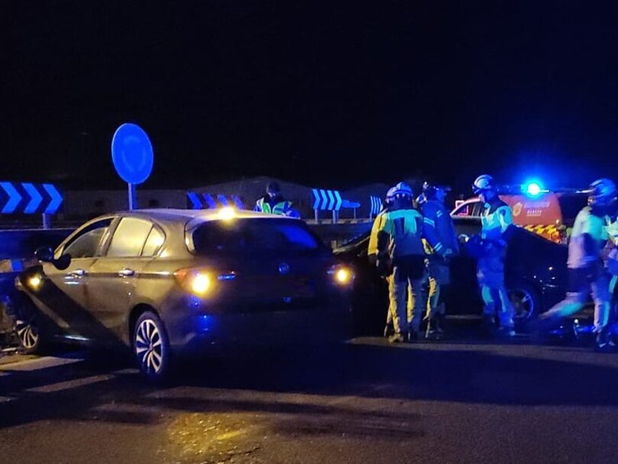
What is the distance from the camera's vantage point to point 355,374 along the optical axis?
306 inches

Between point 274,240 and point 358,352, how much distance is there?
5.90 feet

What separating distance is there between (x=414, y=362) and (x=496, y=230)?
2.14 meters

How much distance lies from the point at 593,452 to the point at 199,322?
3341 millimetres

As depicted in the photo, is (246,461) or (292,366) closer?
(246,461)

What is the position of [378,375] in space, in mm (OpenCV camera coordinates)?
(636, 1304, 7704)

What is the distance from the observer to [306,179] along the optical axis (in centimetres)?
5653

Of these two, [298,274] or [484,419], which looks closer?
[484,419]

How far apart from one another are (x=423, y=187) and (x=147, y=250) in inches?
153

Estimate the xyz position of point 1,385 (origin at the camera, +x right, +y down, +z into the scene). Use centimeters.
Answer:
(-274, 137, 764)

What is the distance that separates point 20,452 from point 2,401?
1573mm

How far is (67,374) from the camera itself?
26.8ft

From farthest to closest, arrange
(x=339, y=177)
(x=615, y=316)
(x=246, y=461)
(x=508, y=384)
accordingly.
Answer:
(x=339, y=177), (x=615, y=316), (x=508, y=384), (x=246, y=461)

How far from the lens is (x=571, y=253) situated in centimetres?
870

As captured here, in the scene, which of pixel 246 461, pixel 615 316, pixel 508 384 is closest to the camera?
pixel 246 461

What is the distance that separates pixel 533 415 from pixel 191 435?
247cm

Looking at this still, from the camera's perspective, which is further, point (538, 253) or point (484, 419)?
point (538, 253)

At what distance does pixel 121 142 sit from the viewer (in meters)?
11.0

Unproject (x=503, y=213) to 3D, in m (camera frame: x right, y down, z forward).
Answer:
(2.22, -0.21, 9.60)

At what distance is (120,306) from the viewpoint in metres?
7.87

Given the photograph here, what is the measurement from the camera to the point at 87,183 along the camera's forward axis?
48.2 m

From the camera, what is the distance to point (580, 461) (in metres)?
5.11

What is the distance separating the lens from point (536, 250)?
10486mm
